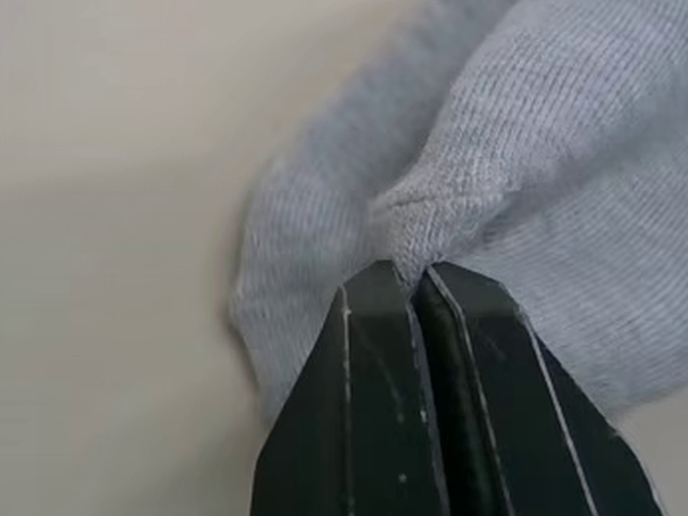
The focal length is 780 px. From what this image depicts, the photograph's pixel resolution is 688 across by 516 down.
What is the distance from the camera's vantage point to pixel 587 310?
11.4 cm

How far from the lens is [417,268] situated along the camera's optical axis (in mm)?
93

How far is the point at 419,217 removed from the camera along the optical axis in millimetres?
95

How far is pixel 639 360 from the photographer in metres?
0.113

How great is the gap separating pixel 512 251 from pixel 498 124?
0.019 m

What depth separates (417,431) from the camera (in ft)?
0.210

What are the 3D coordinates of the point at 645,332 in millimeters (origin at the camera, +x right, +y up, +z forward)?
(44, -11, 114)

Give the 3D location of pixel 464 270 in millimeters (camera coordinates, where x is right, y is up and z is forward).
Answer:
(13, -1, 86)

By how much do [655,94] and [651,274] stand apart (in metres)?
0.028

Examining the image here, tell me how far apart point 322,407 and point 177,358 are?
0.062m

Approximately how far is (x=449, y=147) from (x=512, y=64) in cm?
2.2

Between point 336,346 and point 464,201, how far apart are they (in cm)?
3.2

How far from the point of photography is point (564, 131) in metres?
0.108

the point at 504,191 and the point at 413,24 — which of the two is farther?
the point at 413,24

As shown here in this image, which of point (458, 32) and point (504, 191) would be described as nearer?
point (504, 191)

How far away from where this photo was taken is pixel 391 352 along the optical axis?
72mm

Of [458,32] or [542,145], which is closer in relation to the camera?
[542,145]

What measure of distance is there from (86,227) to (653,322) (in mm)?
88

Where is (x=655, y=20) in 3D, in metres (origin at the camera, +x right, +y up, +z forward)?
(0.052, 0.040, 0.130)

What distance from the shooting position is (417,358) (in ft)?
0.236

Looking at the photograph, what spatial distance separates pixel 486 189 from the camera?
3.87 inches
